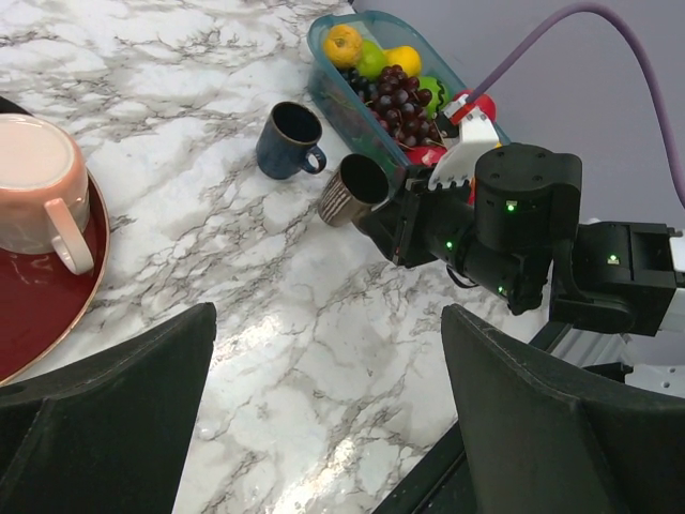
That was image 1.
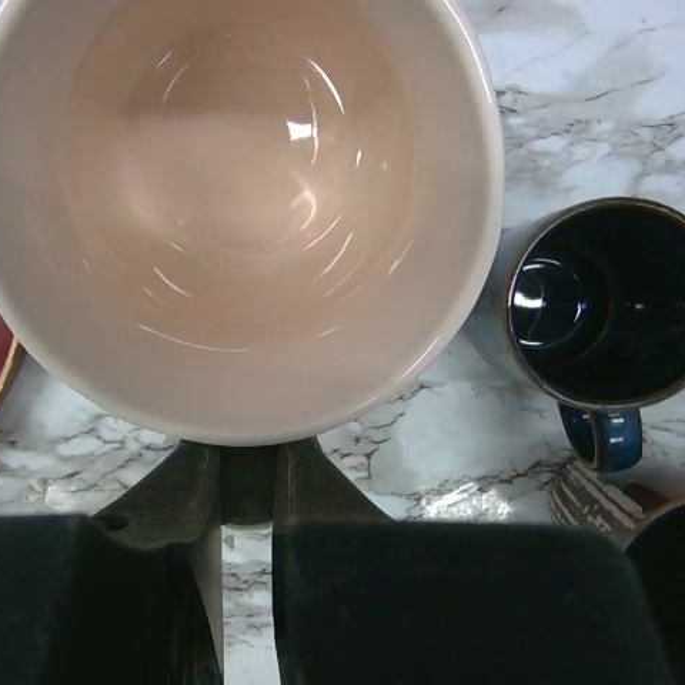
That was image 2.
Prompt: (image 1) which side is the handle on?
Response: Left.

